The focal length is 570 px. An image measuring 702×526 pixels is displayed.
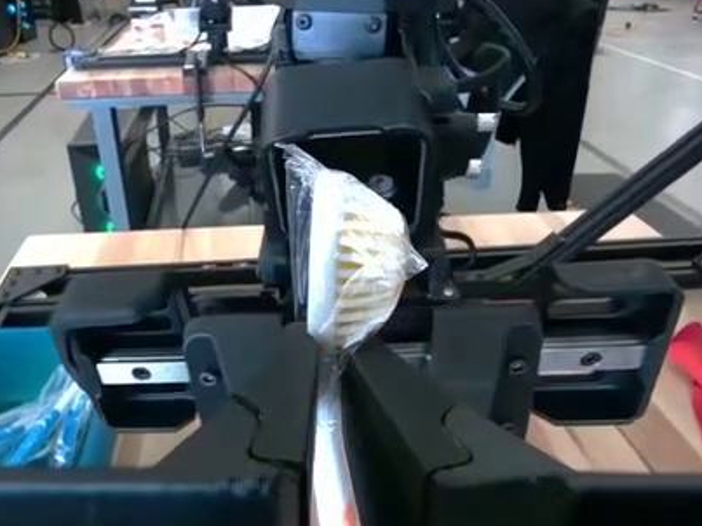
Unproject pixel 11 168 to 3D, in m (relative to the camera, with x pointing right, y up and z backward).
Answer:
(-1.871, 0.526, -2.887)

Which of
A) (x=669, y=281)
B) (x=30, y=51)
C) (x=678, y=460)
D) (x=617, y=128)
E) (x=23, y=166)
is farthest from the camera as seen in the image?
(x=30, y=51)

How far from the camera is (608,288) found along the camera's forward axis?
0.547ft

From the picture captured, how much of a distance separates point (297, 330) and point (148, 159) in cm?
221.7

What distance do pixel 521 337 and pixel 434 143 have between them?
0.191ft

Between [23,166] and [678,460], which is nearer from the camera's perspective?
[678,460]

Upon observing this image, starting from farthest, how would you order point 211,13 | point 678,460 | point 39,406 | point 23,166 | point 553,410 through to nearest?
1. point 23,166
2. point 211,13
3. point 678,460
4. point 39,406
5. point 553,410

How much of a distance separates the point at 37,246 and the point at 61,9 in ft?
18.217

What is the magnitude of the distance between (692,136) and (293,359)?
1.840ft

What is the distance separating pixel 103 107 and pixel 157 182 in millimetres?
887

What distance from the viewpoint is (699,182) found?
105.76 inches

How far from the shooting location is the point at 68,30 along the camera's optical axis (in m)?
5.086

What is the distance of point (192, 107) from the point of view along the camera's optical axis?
55.83 inches

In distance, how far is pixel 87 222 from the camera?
1.924 m

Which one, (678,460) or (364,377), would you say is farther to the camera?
(678,460)

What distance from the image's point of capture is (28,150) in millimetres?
3112

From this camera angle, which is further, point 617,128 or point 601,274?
point 617,128

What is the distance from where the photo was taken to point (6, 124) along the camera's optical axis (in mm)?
3464

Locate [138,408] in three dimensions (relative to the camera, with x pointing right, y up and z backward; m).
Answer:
(-0.075, -0.051, -0.190)

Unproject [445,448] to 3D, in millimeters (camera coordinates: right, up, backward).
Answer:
(10, -21, -65)

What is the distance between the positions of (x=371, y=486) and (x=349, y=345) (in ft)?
0.082

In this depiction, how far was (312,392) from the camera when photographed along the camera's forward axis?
0.256 ft

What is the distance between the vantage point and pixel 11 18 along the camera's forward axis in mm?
4697
